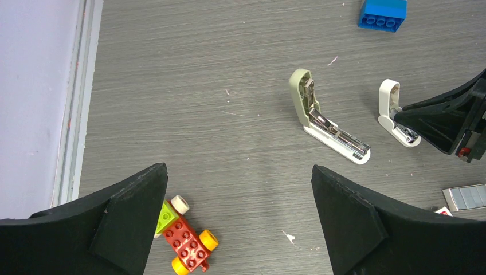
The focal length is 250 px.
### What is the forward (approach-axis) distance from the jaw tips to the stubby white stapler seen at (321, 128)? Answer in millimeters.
156 mm

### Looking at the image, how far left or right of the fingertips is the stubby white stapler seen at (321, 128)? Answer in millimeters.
116 mm to the right

